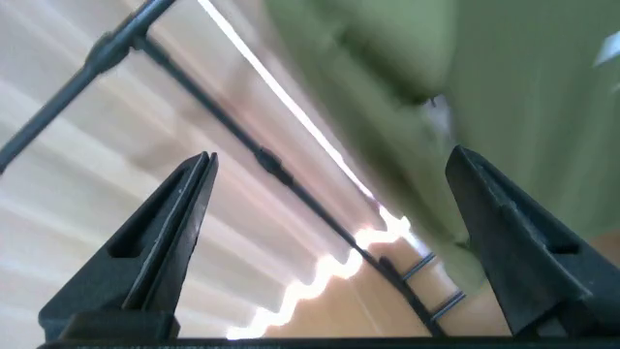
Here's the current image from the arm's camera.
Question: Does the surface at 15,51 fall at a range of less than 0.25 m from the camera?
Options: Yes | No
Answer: No

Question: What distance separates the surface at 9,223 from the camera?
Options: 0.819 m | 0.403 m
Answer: 0.819 m

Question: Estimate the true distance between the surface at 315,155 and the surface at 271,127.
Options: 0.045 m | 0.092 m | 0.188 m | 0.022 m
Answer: 0.188 m

